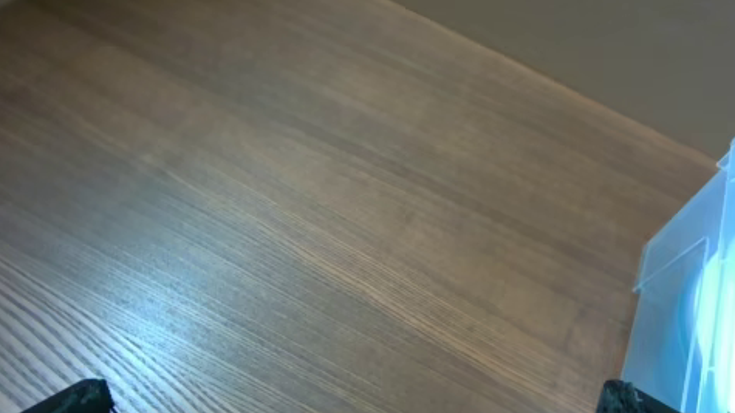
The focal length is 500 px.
- farther target (point (611, 367), point (277, 11)): point (277, 11)
- nearest to cam (point (520, 273)|point (437, 36)): point (520, 273)
- point (96, 95) depth estimate (millimetres): 468
